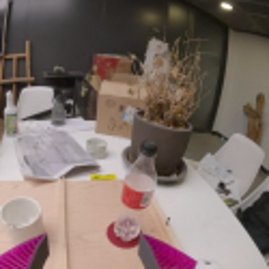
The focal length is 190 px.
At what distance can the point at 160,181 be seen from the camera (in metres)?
0.66

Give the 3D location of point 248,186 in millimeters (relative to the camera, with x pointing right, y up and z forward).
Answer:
(882, -328, 1176)

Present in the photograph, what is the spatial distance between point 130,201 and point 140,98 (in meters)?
0.67

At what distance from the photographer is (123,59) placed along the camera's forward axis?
2.06m

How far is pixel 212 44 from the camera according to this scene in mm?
3297

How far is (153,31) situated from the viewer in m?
2.53

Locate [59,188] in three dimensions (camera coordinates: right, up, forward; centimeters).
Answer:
(-21.4, -15.2, 49.2)

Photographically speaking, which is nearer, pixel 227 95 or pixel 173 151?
pixel 173 151

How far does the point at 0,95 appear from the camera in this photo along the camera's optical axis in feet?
6.51

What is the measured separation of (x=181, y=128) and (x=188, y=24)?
3.02 m

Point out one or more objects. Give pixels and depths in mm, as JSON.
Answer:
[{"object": "tan placemat", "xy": [69, 250], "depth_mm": 331}, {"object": "box", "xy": [117, 108], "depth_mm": 919}, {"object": "plastic bottle", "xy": [136, 188], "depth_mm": 297}, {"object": "white cup", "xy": [20, 212], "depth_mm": 336}]

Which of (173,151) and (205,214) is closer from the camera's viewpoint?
(205,214)

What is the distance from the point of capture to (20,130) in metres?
0.83

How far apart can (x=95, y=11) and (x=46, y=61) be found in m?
0.96

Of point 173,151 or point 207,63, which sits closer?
point 173,151

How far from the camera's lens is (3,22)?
1.58 metres

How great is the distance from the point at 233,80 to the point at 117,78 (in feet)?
12.16

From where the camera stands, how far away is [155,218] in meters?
0.48
